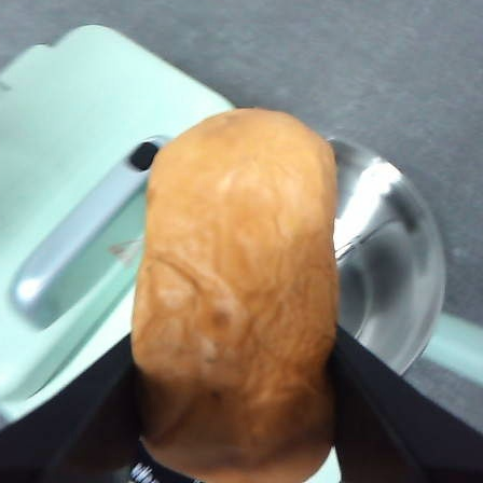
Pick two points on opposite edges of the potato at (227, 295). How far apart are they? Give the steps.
Actual size ≈ 4.5 cm
Endpoints: (135, 295), (337, 295)
Size in pixels = 337 - 135 = 202 px
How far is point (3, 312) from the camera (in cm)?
30.1
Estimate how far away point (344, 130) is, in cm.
45.4
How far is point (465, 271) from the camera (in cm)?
40.4
